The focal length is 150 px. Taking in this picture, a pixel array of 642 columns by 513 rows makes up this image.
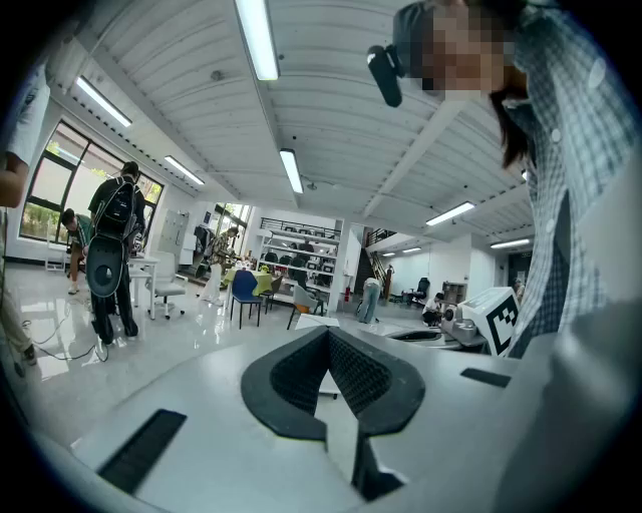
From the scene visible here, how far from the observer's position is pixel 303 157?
2291mm

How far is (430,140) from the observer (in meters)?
1.25

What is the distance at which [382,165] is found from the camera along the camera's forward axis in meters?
2.14

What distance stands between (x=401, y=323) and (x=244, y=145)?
16.900 feet

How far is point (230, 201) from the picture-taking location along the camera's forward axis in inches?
159.98

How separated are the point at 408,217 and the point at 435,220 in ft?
3.77

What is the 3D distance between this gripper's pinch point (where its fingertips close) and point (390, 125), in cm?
220.4

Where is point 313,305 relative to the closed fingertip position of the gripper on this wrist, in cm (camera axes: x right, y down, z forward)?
(-16.7, 65.8, 198.1)

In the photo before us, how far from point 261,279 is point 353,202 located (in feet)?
9.11

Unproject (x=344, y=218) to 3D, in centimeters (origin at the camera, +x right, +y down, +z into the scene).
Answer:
(57.3, -105.2, 424.5)

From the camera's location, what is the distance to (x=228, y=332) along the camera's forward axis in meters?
1.69

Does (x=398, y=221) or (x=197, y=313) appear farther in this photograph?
(x=398, y=221)

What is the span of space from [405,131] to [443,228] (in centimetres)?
360.1

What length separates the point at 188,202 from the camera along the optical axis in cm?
361.6

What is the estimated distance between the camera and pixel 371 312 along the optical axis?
3397 mm

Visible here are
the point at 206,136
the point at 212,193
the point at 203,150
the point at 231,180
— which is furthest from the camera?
the point at 212,193

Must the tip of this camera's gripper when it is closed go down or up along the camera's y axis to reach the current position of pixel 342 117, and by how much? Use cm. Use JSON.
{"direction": "up", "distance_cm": 171.1}

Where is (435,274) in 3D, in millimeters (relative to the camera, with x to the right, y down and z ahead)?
(3969, 667, 4671)

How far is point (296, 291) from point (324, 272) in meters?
1.60

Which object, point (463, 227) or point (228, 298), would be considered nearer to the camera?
point (228, 298)

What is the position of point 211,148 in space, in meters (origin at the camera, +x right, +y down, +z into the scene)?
(-2.077, -1.960, 2.033)

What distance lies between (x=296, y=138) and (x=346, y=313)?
156.26 inches

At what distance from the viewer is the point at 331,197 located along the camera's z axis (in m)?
3.60

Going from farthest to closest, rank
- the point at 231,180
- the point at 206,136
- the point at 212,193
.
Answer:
the point at 212,193 > the point at 231,180 > the point at 206,136

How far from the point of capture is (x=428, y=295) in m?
4.79

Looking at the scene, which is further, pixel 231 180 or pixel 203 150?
pixel 231 180

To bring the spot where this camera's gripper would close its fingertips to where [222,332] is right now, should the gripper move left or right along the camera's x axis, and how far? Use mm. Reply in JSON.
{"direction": "left", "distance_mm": 1348}
